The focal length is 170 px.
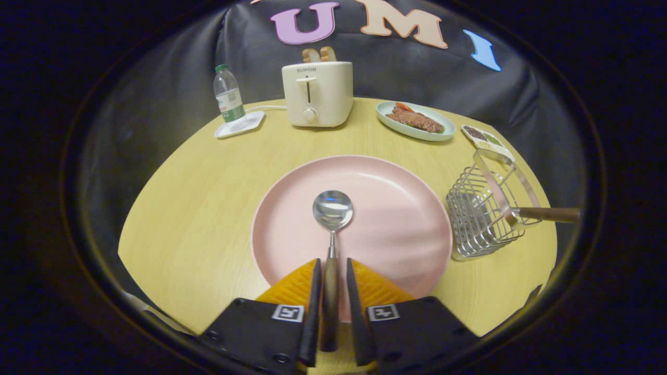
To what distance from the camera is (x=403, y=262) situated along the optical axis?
154 millimetres

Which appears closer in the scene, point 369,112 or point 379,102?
point 369,112

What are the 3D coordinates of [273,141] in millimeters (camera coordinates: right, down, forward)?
(-130, -123, 319)

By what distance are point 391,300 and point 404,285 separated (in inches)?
2.95

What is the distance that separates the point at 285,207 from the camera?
0.20 m

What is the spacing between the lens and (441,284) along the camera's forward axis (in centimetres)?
13.6

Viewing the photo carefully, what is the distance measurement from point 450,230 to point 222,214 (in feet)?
0.95

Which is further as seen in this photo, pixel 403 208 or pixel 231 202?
pixel 231 202

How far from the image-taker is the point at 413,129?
28.1cm

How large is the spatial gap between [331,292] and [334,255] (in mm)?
44

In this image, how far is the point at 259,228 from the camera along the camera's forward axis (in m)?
0.16

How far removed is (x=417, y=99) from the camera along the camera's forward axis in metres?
0.52

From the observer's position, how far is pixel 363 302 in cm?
7.6

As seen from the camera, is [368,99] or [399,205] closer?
[399,205]

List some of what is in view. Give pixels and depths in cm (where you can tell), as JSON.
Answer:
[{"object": "wire cutlery holder", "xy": [477, 217]}, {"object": "round wooden table", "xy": [197, 208], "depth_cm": 21.1}, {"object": "small sauce dish", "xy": [484, 137]}, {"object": "wooden handle", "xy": [549, 213]}, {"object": "white toaster", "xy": [317, 94], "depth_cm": 26.2}, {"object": "spoon", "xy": [333, 210], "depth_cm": 18.8}]

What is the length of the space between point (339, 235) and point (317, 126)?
26.0 cm

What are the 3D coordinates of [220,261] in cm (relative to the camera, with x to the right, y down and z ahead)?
(-14.5, 9.6, 16.0)

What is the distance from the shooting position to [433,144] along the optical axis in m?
0.30
